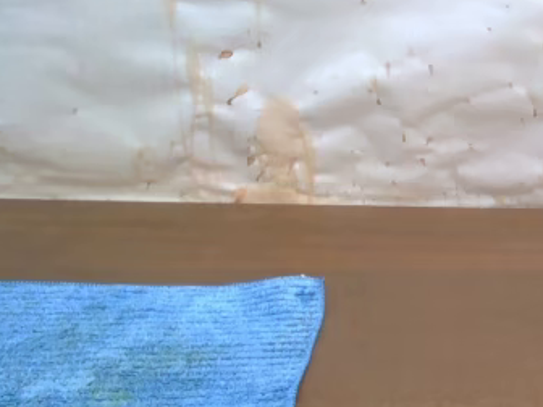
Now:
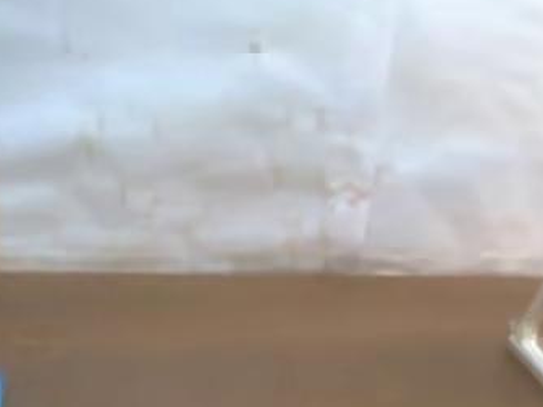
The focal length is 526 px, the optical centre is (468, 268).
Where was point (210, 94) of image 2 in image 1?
[476, 27]
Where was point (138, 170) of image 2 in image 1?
[414, 109]
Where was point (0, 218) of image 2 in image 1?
[315, 158]
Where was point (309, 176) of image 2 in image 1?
out of view
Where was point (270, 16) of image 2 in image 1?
out of view
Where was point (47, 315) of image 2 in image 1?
[350, 236]
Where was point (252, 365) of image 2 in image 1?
[520, 284]
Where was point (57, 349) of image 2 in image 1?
[360, 261]
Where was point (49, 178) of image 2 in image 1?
[348, 121]
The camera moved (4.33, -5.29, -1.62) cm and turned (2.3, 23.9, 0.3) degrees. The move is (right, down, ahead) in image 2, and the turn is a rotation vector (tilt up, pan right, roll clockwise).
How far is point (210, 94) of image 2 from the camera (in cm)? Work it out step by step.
Same point in image 1: (476, 27)
Lens distortion: small
With the camera's turn undone = (476, 27) rotated by (-2.3, -23.9, -0.3) degrees = (245, 34)
Shift in y = 34 - 94 = -60 px
Pixels from centre = 34 - 268 = -234 px
Depth = (focal length × move down - pixels from centre × move ahead) / shift = (526 × (-5.29) - (-234) × (-1.62)) / (-60) = (-2782.54 - 379.08) / (-60) = -3161.62 / (-60) = 52.7 cm
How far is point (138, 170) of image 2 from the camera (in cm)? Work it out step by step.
Same point in image 1: (414, 109)
Lens distortion: small
With the camera's turn undone = (414, 109) rotated by (-2.3, -23.9, -0.3) degrees = (169, 112)
Shift in y = 112 - 170 = -58 px
Pixels from centre = 112 - 268 = -156 px
Depth = (focal length × move down - pixels from centre × move ahead) / shift = (526 × (-5.29) - (-156) × (-1.62)) / (-58) = (-2782.54 - 252.72) / (-58) = -3035.26 / (-58) = 52.3 cm
